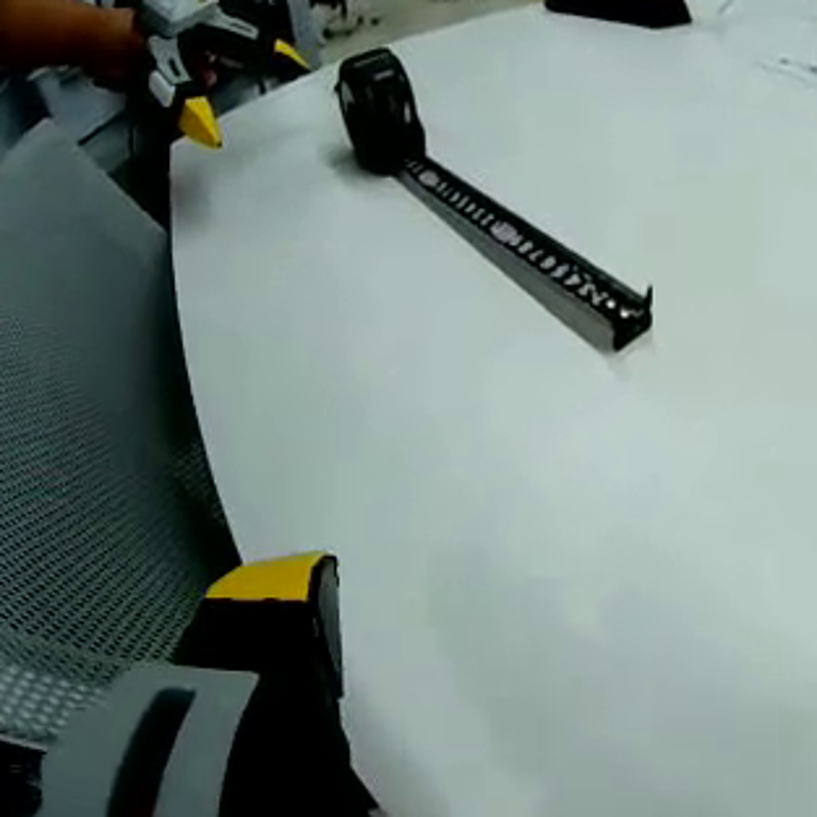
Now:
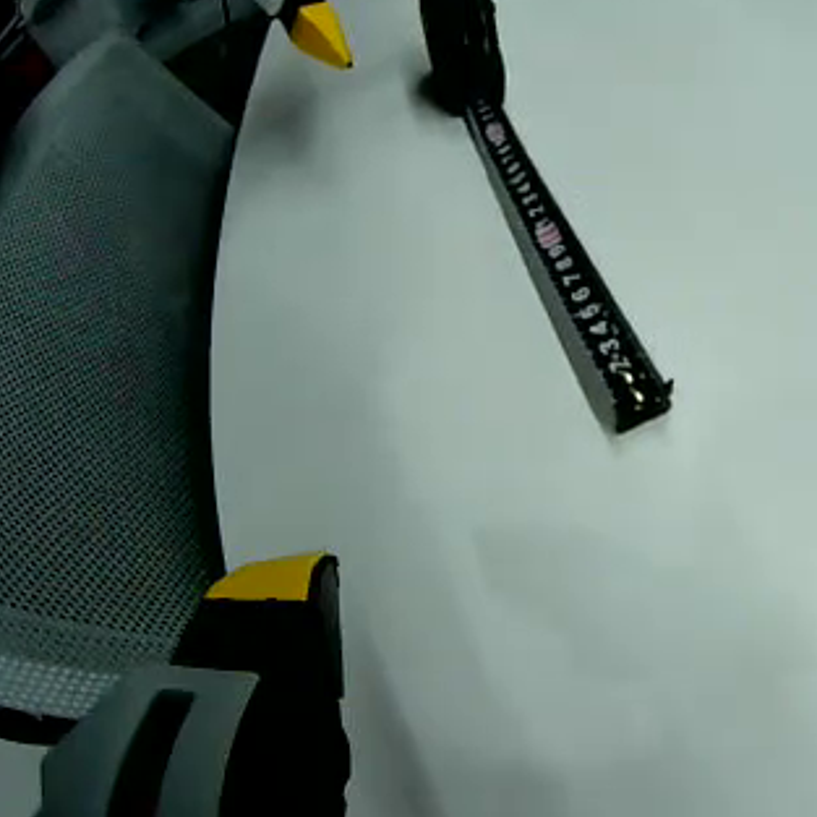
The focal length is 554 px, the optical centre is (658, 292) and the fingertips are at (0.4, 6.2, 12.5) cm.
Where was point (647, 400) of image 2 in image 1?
[634, 316]
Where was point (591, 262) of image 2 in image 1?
[549, 237]
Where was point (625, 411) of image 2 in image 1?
[619, 331]
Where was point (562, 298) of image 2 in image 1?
[535, 271]
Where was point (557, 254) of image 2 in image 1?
[517, 242]
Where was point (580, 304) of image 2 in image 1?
[550, 269]
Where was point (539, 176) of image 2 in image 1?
[481, 194]
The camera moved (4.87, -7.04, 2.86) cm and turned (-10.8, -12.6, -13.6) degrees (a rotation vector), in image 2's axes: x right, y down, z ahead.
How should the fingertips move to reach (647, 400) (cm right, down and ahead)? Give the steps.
Same point in image 1: (634, 316)
Lens distortion: small
With the camera's turn undone = (634, 316) rotated by (10.8, 12.6, 13.6) degrees = (764, 219)
Shift in y = 219 - 400 = -181 px
Pixels from centre = 219 - 292 = -73 px
Depth = (focal length * move down - pixels from centre * move ahead) / shift = (554 * (-7.04) - (-73) * 2.86) / (-181) = (-3900.16 - (-208.78)) / (-181) = -3691.38 / (-181) = 20.4 cm
Right of the camera = (x - centre x) * depth / focal length = (647 - 658) * 20.4 / 554 = -0.4 cm
Down from the camera = (y - centre y) * depth / focal length = (400 - 292) * 20.4 / 554 = 4.0 cm
From the fingertips = (right, down, depth) - fingertips = (-0.4, 4.0, 20.4) - (0.4, 6.2, 12.5) = (-0.8, -2.2, 7.9) cm
Between the fingers? no
